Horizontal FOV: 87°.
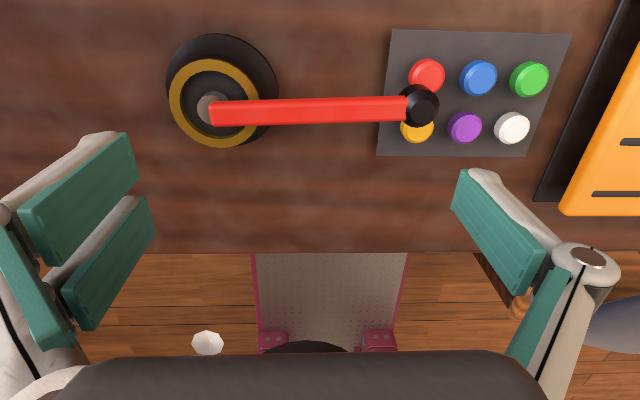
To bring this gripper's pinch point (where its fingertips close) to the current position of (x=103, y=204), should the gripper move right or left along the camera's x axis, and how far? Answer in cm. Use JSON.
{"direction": "left", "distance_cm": 5.9}

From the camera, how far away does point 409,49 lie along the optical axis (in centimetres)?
28.5

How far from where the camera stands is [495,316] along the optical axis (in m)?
1.704

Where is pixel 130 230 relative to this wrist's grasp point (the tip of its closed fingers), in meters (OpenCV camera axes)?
(-0.060, 0.016, -0.014)

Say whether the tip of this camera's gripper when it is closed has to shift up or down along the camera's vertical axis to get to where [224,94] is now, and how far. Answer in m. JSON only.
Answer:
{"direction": "up", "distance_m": 0.080}

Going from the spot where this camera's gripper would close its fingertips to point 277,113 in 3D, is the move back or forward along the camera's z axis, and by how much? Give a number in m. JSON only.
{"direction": "forward", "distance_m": 0.121}

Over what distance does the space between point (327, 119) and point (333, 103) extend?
0.042ft

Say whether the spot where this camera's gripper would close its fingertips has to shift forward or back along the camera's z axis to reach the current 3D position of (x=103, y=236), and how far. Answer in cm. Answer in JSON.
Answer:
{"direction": "back", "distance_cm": 2.3}

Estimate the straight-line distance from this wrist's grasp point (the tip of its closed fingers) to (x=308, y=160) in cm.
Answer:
21.8

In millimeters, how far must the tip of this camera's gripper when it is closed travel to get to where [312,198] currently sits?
241

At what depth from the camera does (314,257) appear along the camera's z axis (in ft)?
3.663

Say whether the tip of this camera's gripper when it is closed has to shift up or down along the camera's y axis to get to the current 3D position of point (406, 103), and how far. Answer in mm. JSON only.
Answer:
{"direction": "up", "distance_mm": 67}

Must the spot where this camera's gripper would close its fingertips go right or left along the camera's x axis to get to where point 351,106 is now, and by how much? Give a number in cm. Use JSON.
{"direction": "right", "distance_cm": 3.0}

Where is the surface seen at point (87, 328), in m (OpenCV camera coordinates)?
(-0.068, 0.038, 0.100)

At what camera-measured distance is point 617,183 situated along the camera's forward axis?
0.330 m

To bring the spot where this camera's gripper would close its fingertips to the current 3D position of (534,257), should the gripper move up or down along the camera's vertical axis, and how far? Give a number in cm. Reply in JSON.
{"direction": "down", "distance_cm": 2.0}

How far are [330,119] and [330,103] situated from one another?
1.2 cm

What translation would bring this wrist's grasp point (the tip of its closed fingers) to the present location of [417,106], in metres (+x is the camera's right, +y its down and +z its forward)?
(0.079, -0.065, 0.120)

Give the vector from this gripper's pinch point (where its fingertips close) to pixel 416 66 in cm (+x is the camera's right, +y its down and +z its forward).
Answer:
(8.6, -10.6, 14.9)

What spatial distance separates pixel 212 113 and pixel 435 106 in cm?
16.6
